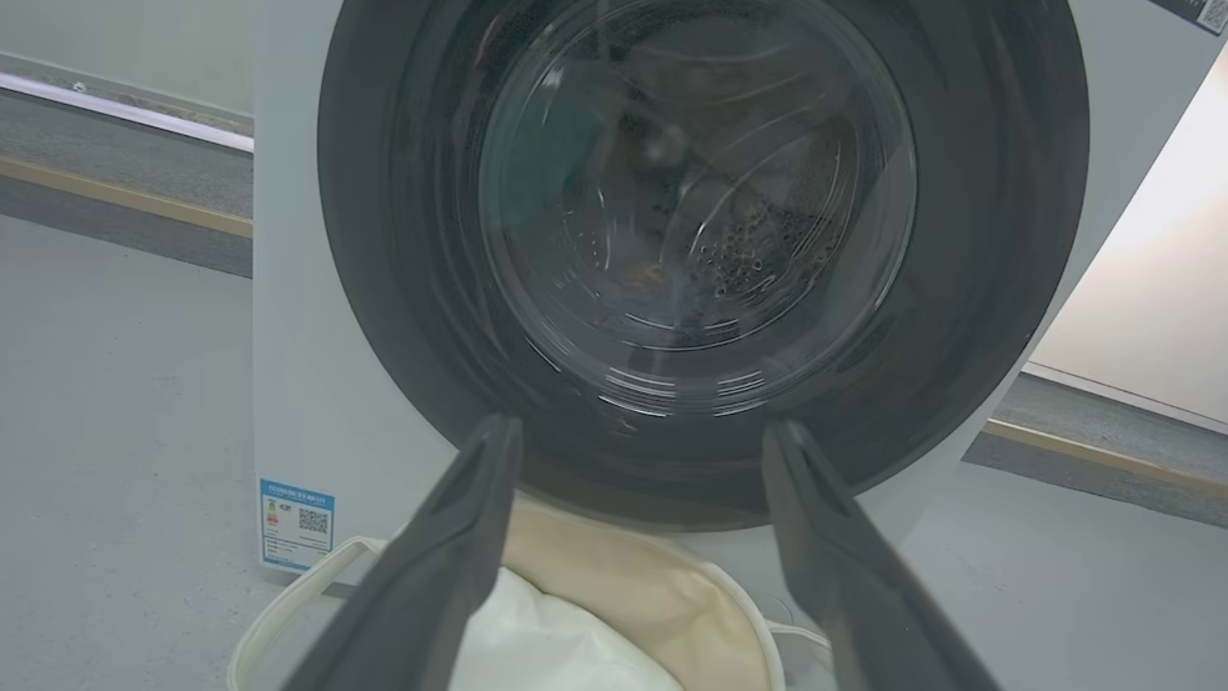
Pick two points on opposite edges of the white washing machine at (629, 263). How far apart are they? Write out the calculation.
Real size: about 62.6 cm
Endpoints: (255, 263), (1087, 263)
Size in the image = 1087 - 255 = 832 px
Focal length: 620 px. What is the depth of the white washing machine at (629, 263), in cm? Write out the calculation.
Distance from the camera = focal length * real size / size in the image = 620 * 62.6 / 832 = 46.6 cm
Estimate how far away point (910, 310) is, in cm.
43.7
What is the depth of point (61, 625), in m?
0.54
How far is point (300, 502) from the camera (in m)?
0.57
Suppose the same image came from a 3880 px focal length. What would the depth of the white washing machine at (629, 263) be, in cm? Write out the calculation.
Distance from the camera = focal length * real size / size in the image = 3880 * 62.6 / 832 = 291.9 cm
